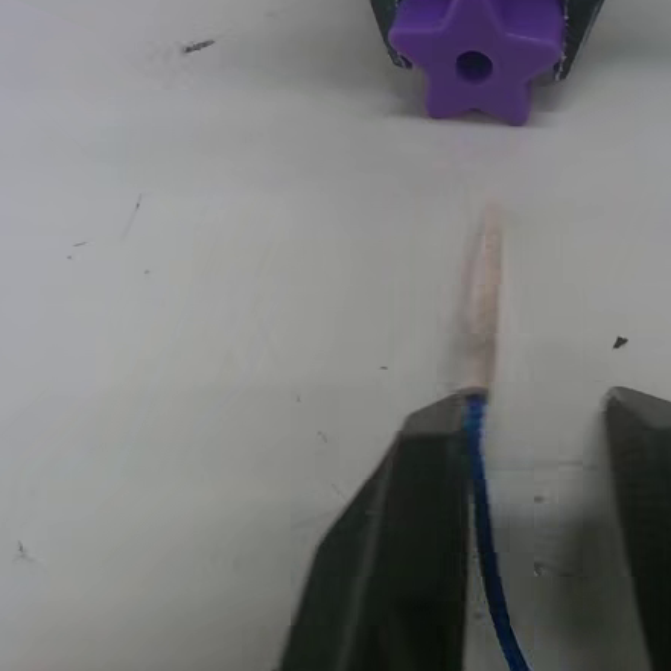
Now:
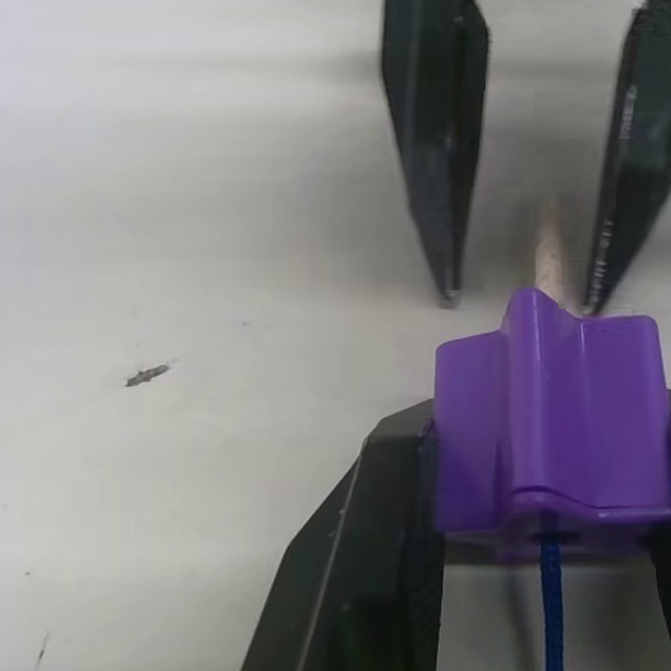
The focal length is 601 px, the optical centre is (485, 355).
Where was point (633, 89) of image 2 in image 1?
out of view
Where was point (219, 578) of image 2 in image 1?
[258, 176]
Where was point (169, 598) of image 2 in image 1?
[223, 188]
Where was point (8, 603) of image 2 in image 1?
[109, 191]
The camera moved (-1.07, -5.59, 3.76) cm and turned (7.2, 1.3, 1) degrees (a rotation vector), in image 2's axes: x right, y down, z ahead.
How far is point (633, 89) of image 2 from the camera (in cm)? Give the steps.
Match in image 1: out of view, so can't triangulate
Depth by eye ≈ 9.6 cm
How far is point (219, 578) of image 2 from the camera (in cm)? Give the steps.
Match in image 1: (258, 176)
Lens distortion: small
With the camera's turn undone = (258, 176) rotated by (-7.2, -1.3, -1) degrees = (247, 258)
Shift in y = 258 - 578 = -320 px
Pixels from centre = 258 - 355 = -97 px
Depth = (focal length * move down - pixels from centre * move ahead) / shift = (601 * (-5.59) - (-97) * 3.76) / (-320) = (-3359.59 - (-364.72)) / (-320) = -2994.87 / (-320) = 9.4 cm
